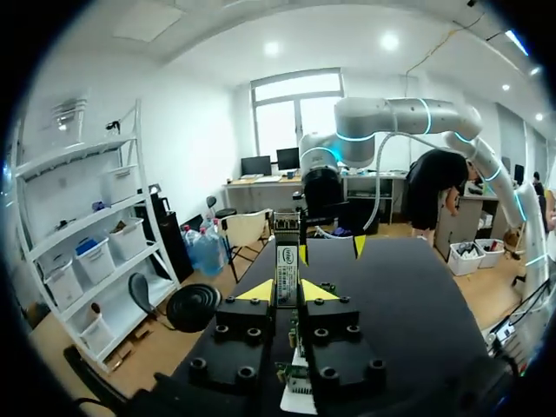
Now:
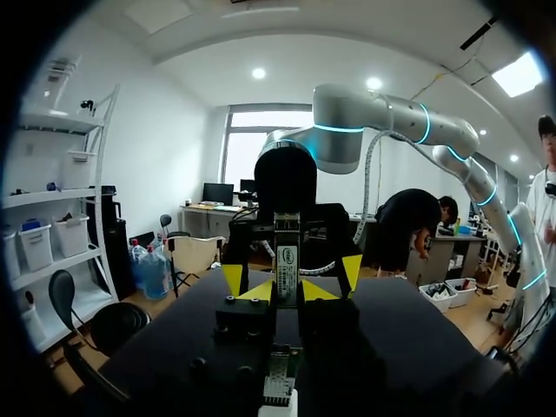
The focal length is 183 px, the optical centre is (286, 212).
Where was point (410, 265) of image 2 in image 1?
[442, 222]
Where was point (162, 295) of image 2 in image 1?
[219, 270]
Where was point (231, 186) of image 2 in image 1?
[267, 157]
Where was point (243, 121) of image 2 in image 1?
[266, 93]
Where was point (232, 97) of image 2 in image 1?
[251, 73]
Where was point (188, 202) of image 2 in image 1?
[229, 180]
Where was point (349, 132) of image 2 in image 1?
[363, 140]
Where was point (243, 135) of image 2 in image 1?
[269, 106]
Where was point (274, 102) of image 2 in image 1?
[293, 71]
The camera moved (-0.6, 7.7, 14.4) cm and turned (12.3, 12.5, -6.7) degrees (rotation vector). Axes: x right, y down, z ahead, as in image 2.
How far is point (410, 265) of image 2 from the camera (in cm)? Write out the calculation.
In image 1: (442, 222)
Lens distortion: too large to triangulate
Depth: about 164.3 cm
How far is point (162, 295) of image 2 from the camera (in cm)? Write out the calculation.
In image 1: (219, 270)
Lens distortion: too large to triangulate
Depth: about 130.4 cm
